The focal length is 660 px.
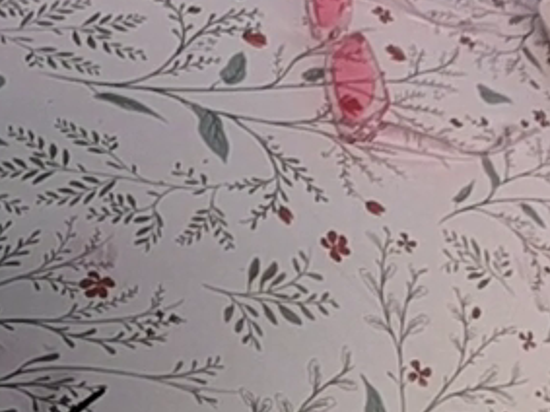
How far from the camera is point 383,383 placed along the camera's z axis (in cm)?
31.6

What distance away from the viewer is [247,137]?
1.209ft

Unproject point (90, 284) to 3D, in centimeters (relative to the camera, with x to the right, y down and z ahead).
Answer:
(-8.4, 3.5, 29.1)

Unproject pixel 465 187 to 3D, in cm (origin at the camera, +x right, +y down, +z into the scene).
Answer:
(12.0, -1.3, 40.9)

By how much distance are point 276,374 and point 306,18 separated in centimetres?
25.2

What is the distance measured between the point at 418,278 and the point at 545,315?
0.092 m

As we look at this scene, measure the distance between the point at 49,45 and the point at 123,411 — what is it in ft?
0.701

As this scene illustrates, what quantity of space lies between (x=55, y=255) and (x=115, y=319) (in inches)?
1.65

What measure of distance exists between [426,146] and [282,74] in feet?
0.330

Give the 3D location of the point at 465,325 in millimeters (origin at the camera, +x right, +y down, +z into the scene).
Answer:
(106, 63, 353)

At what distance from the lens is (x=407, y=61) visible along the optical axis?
45.7 cm

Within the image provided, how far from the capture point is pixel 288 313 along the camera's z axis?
318 mm

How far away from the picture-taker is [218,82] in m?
0.384

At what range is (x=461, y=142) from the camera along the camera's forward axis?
43.1cm

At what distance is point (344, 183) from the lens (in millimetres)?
375

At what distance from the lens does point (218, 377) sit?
288 millimetres

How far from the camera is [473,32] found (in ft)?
1.674

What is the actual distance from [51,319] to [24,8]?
0.662 ft
